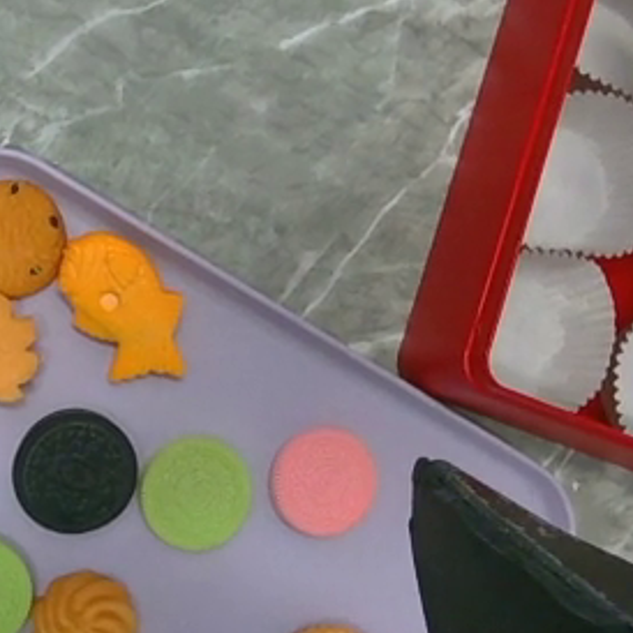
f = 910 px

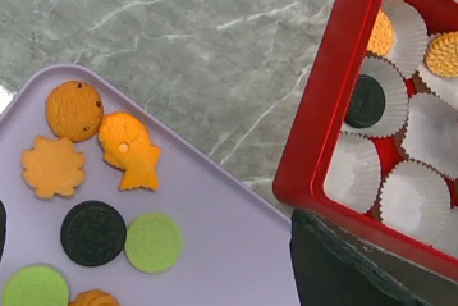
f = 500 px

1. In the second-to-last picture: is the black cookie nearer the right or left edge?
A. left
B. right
A.
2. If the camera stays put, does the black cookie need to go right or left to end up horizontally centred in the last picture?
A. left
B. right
B.
